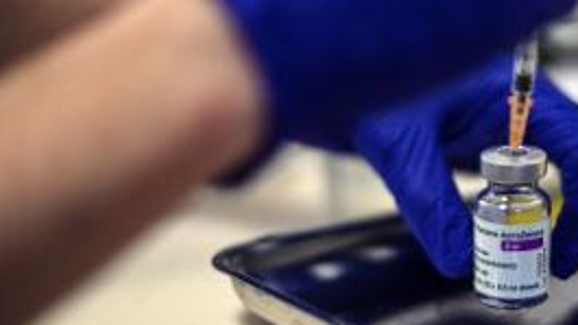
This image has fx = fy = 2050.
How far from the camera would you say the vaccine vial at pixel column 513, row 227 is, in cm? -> 60.8 centimetres
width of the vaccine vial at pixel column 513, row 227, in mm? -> 22 millimetres
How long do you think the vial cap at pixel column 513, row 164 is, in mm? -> 20 millimetres
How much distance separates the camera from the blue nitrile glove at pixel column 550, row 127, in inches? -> 25.1 inches
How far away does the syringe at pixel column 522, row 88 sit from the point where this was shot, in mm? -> 628 millimetres
